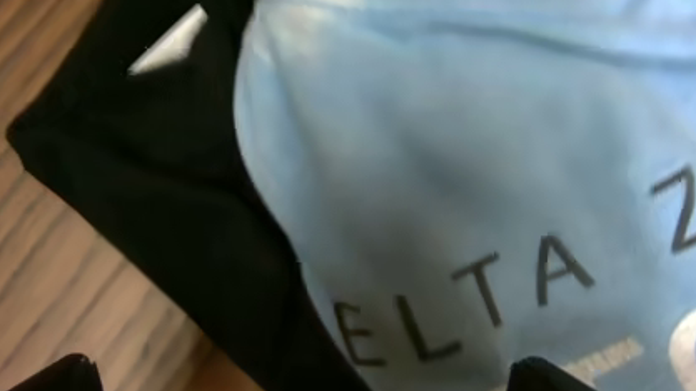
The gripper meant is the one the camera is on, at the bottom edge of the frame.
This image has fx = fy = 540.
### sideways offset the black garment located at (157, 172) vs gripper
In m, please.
Around 0.039 m to the left.

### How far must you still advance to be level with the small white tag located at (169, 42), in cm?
About 8.1 cm, forward only.

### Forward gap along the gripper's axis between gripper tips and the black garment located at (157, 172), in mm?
62 mm ahead.

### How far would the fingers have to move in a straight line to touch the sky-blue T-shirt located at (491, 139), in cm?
6.5 cm from the fingertips.

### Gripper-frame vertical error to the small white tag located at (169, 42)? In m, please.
For the arm to point straight at the small white tag located at (169, 42), its up/down shift in gripper coordinates is 0.045 m up.

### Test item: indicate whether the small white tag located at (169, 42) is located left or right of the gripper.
Looks like left.

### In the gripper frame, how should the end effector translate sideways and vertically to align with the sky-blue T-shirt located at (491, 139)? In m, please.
Go 0.041 m to the right and 0.031 m up.

